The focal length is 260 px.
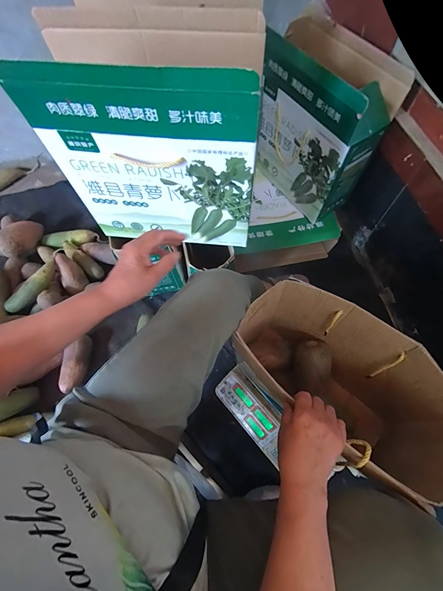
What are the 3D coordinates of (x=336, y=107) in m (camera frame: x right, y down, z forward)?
(0.234, -0.385, 0.539)

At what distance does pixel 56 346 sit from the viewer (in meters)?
0.327

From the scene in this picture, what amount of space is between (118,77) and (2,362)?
0.362 metres

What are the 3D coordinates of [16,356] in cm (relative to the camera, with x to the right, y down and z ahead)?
(-23.8, 7.1, 30.6)

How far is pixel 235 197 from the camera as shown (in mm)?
483

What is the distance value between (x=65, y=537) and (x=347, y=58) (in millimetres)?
893

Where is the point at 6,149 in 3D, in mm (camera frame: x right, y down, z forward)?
(-821, -558, 1006)

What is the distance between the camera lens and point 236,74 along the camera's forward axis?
29.9cm

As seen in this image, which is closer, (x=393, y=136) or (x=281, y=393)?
(x=281, y=393)

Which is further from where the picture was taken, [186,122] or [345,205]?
[345,205]

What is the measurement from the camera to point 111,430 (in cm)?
36.9

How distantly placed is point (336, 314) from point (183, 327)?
29.8 centimetres

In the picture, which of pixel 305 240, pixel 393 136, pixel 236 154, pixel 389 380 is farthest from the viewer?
pixel 305 240

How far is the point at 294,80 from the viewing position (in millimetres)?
587

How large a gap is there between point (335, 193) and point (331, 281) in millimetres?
300

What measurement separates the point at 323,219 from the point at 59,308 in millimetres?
751

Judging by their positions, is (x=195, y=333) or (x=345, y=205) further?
(x=345, y=205)

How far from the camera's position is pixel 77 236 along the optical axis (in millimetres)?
899

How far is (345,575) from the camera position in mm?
295

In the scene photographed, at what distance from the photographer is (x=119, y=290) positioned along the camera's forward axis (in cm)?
34.4

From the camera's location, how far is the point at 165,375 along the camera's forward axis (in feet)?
1.260

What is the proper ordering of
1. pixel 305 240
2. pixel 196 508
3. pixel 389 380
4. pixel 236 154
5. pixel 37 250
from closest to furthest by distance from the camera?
pixel 196 508 → pixel 236 154 → pixel 389 380 → pixel 305 240 → pixel 37 250

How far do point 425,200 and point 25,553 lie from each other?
0.770 meters
